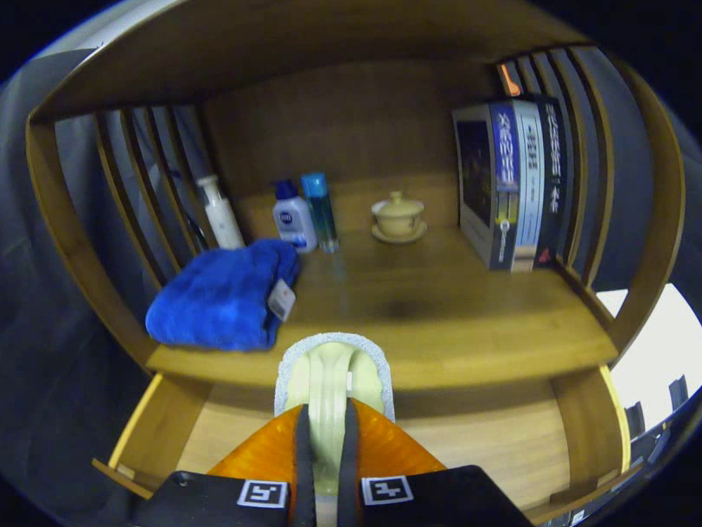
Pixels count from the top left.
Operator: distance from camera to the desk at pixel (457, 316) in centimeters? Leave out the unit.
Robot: 27.5
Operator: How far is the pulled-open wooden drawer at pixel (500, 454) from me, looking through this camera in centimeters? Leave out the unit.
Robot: 20.6
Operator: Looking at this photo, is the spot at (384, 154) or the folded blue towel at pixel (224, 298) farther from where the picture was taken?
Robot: spot at (384, 154)
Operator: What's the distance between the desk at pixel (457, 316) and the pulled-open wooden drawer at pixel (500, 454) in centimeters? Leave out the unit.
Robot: 19.3
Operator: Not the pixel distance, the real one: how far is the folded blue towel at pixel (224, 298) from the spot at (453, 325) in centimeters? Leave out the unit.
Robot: 23.6
